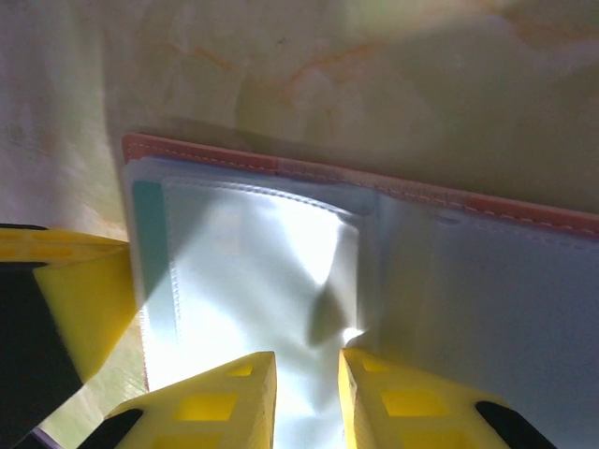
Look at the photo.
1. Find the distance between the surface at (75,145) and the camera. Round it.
Approx. 13 centimetres
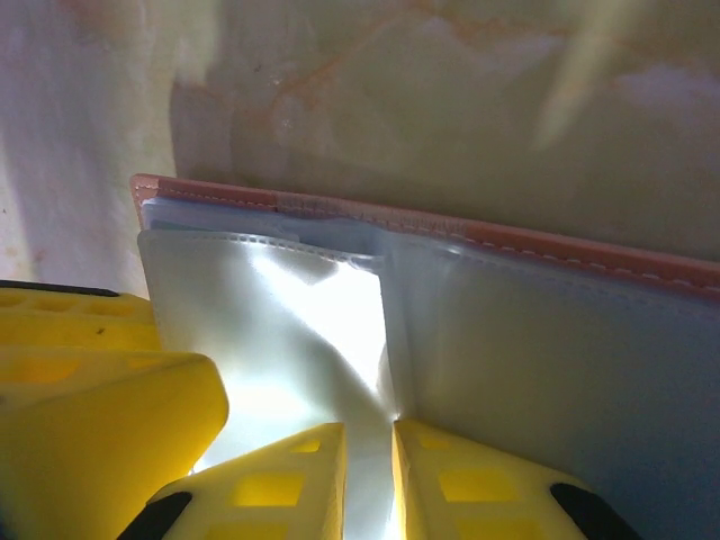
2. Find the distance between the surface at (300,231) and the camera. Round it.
Approx. 9 centimetres
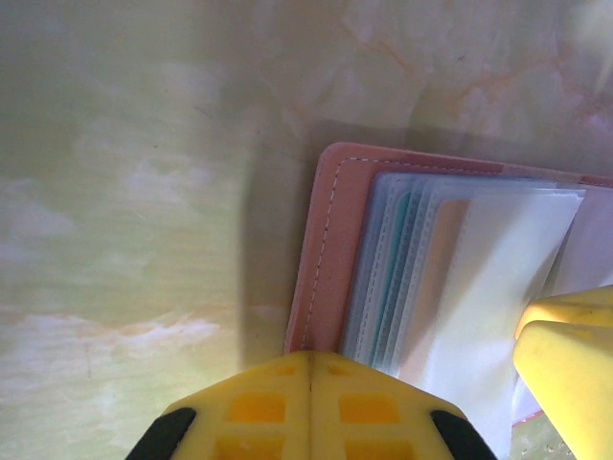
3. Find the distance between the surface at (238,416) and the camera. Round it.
Approx. 7 centimetres
